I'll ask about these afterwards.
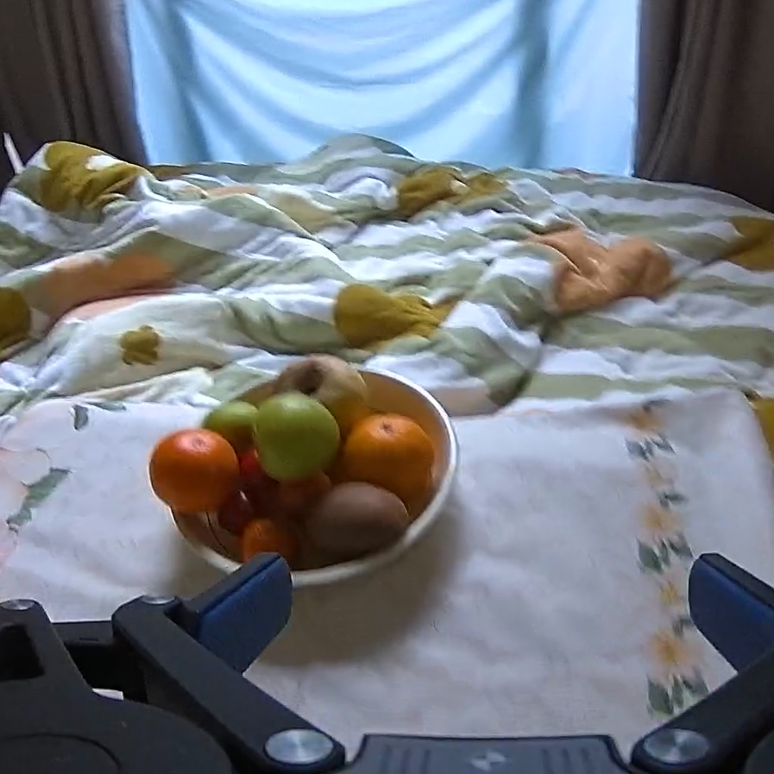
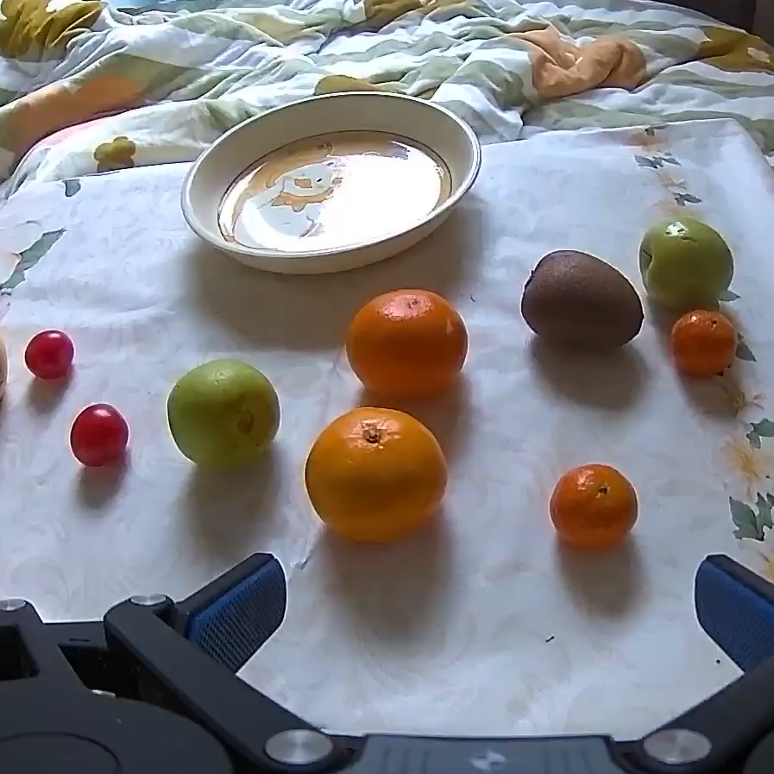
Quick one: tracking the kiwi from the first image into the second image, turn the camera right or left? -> right
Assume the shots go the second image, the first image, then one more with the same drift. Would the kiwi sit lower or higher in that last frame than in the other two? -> lower
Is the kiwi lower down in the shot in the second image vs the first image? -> no
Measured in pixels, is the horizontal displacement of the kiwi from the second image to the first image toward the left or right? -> left
